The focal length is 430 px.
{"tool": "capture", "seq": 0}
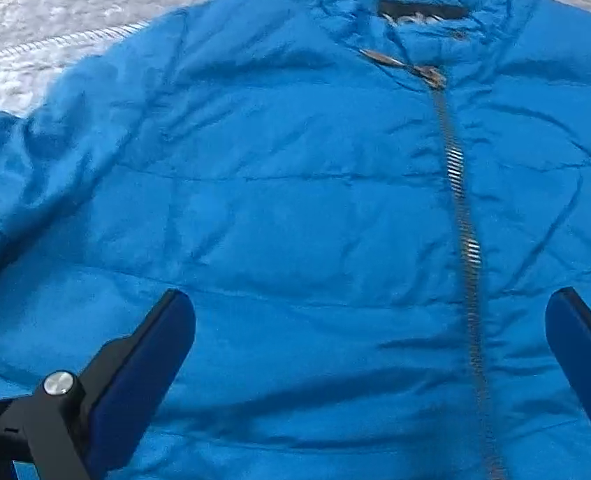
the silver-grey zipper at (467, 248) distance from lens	0.174 metres.
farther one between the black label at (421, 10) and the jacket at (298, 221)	The black label.
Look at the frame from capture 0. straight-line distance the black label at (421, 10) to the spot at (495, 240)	0.186 metres.
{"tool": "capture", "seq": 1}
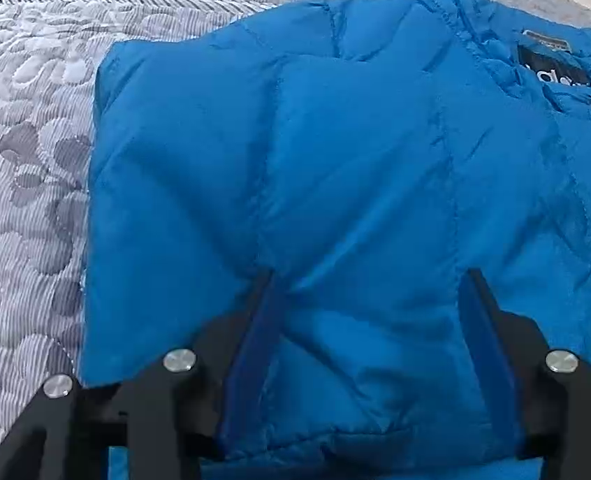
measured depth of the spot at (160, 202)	0.123 metres.
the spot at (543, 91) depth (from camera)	0.228 metres.
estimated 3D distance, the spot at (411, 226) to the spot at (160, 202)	0.078 metres.
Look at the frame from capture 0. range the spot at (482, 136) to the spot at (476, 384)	0.127 metres.
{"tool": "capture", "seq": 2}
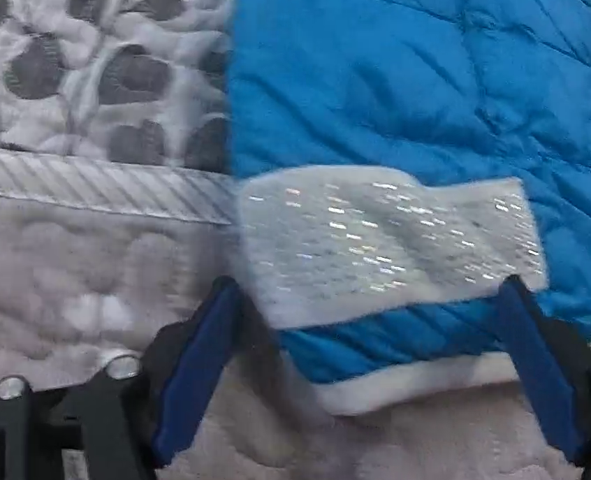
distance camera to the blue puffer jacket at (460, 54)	0.147 metres.
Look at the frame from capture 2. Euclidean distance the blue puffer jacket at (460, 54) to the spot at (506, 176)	0.052 metres.
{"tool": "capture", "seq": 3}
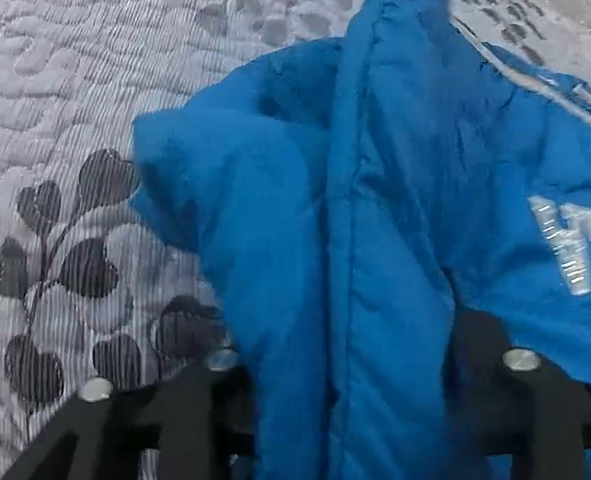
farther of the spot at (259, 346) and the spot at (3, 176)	The spot at (3, 176).
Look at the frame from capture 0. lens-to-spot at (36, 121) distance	0.221 metres.
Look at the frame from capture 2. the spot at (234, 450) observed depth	0.117 metres.
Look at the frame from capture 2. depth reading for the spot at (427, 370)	0.122 metres.
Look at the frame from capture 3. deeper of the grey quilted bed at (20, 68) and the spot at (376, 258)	The grey quilted bed at (20, 68).
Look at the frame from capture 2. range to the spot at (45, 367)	0.107 metres.
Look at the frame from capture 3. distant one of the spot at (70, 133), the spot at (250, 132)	The spot at (70, 133).
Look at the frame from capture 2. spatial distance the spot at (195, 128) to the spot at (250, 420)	0.092 metres.
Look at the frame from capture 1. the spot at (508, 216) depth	0.140 metres.
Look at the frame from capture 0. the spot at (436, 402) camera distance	0.142 metres.
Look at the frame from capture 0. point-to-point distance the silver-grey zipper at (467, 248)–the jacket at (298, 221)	0.074 metres.
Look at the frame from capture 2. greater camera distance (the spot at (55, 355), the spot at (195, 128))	The spot at (195, 128).
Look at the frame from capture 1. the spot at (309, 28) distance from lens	0.207 metres.
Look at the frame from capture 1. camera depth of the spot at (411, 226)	0.136 metres.
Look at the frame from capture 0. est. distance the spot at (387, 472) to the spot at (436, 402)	0.032 metres.
